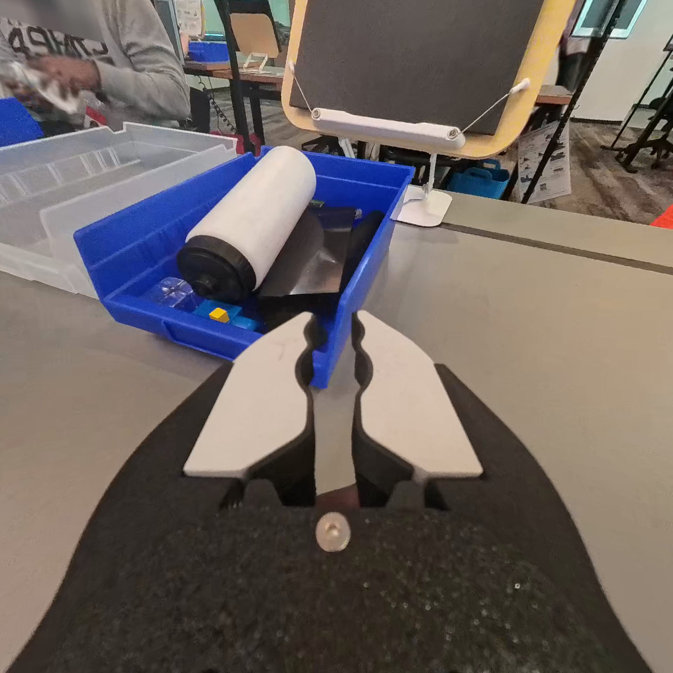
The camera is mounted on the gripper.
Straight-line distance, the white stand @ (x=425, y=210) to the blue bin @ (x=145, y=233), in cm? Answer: approx 43 cm
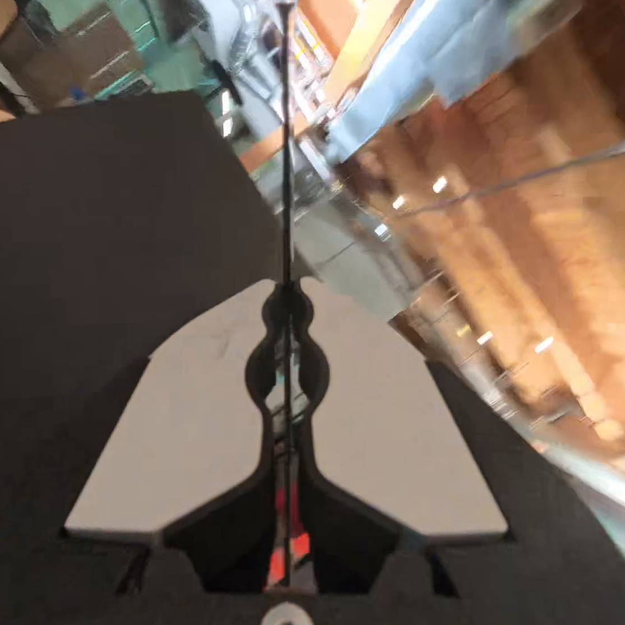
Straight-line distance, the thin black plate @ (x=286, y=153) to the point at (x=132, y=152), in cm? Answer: approx 35 cm
